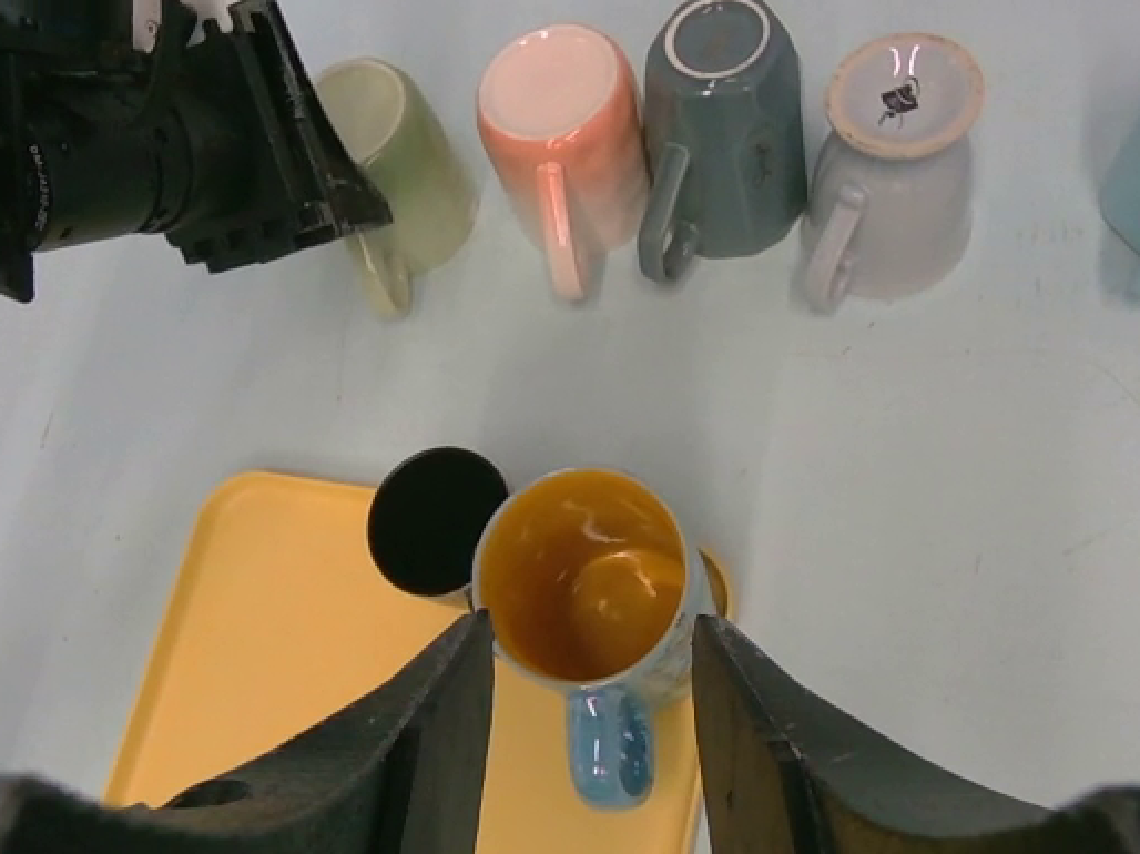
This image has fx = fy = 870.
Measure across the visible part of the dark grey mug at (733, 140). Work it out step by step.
True span: about 7.8 cm
Endpoints: (644, 140), (803, 140)
Apparent span = 803 - 644 = 159 px
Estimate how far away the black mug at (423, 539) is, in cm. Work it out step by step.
True span: about 6.6 cm
Endpoints: (403, 592), (459, 449)
Apparent span = sqrt((459 - 403)^2 + (592 - 449)^2) = 154 px
Distance = focal length * true span / apparent span = 870 * 6.6 / 154 = 37.3 cm
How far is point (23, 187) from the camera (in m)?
0.28
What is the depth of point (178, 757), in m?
0.46
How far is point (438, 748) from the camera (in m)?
0.10
